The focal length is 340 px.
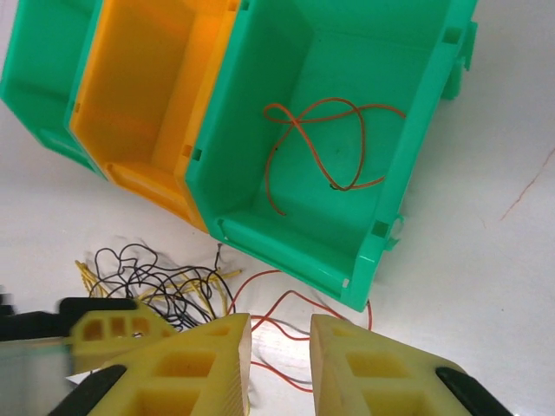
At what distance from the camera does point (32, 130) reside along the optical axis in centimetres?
33.8

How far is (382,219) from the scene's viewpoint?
155mm

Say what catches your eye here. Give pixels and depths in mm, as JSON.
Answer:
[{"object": "orange bin", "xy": [148, 87], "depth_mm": 290}, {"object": "green bin", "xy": [286, 247], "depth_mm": 212}]

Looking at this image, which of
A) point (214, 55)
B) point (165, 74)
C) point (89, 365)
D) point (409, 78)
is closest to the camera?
point (89, 365)

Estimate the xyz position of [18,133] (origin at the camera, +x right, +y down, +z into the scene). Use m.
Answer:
(-0.332, -0.096, 0.436)

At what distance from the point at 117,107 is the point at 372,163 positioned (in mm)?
205

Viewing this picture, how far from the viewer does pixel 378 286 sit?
230 millimetres

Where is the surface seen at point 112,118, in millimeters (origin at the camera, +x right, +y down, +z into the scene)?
(-132, -73, 274)

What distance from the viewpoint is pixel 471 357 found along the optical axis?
0.671ft

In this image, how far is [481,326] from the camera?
203 millimetres

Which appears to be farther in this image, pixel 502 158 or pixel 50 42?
pixel 50 42

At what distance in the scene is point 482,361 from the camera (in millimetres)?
202

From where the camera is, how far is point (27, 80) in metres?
0.318

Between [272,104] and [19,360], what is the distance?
0.198 meters

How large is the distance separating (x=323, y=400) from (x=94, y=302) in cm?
14.0

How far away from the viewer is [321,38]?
0.816ft

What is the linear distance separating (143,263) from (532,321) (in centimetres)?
30.6

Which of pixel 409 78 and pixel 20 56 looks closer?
pixel 409 78
